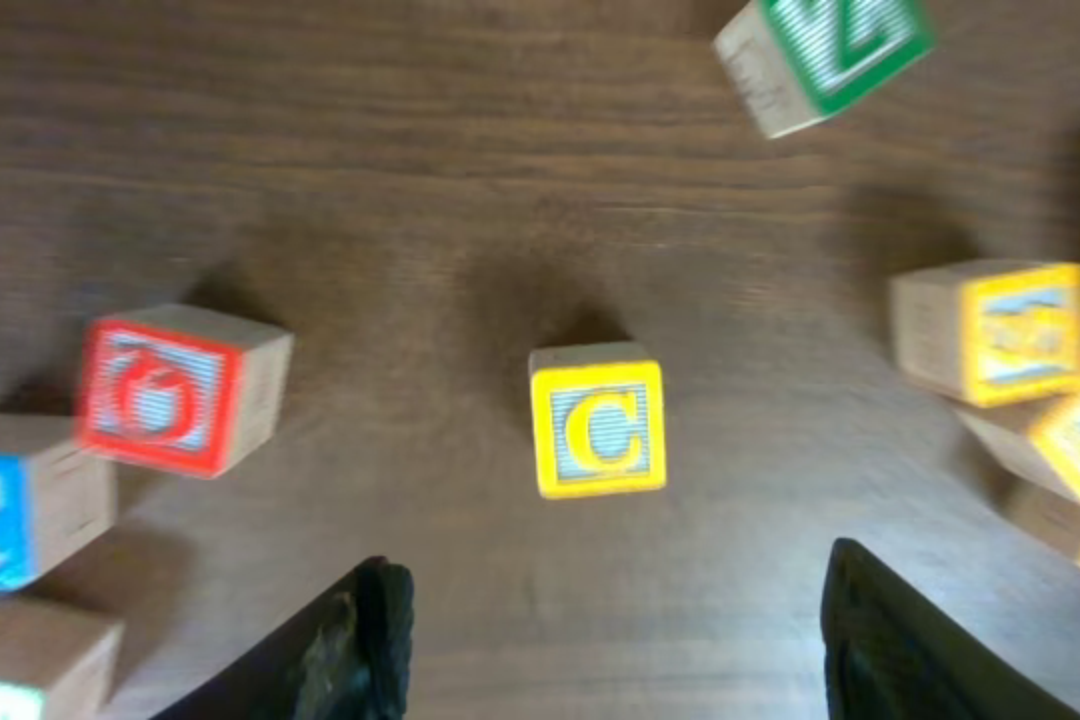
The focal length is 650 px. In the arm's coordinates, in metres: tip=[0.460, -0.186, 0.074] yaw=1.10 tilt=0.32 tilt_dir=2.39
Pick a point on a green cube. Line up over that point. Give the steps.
Green cube: at (809, 51)
Going straight down, the gripper lands at: (568, 470)
Error right in the image: about 0.053 m
Error up in the image: about 0.094 m
Image right, in the arm's axes = (cos(yaw), sin(yaw)) = (cos(1.10), sin(1.10)) = (0.454, 0.891)
Image up, in the arm's axes = (-sin(yaw), cos(yaw)) = (-0.891, 0.454)
Move = error right * image right + error up * image up = 0.053 * (0.454, 0.891) + 0.094 * (-0.891, 0.454) = (-0.060, 0.090) m
Target = tip + move = (0.460, -0.186) + (-0.060, 0.090) = (0.400, -0.096) m
Length of the move = sqrt((-0.060)^2 + 0.090^2) = 0.108 m
Already lined up (within 0.02 m)? 0.108 >= 0.02, so no
